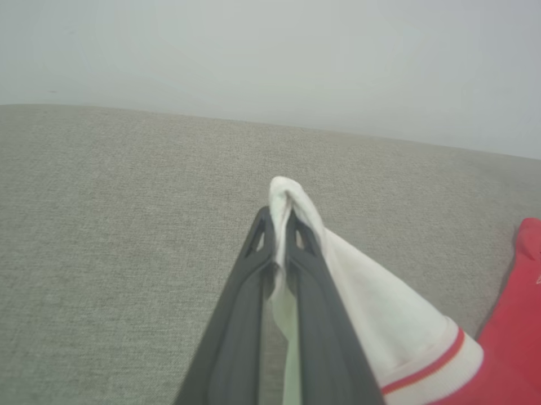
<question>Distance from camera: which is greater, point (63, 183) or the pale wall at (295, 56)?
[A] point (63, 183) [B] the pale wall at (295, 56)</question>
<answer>B</answer>
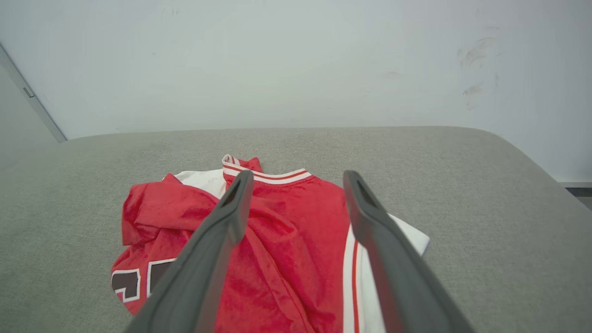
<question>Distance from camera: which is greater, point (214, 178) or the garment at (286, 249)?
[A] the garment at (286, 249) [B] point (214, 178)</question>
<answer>B</answer>
